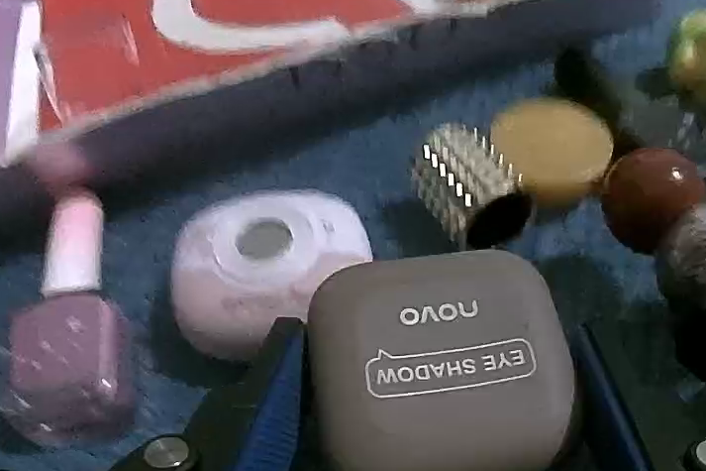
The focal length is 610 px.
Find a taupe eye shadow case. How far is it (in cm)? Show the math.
Position in the image: (445, 374)
Opposite edges: (313, 394), (571, 358)
Span in the image = sqrt((571 - 313)**2 + (394 - 358)**2) = 260 px
True span ~ 4.7 cm
Depth = focal length * true span / span in the image = 610 * 4.7 / 260 = 11.0 cm
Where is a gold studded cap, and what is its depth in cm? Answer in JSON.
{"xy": [469, 180], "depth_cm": 16.0}
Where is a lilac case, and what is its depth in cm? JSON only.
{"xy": [266, 260], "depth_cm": 13.8}
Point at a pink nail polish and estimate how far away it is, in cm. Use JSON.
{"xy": [68, 329], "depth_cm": 12.5}
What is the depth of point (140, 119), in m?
0.156
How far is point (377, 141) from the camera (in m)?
0.204
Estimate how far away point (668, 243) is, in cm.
12.9
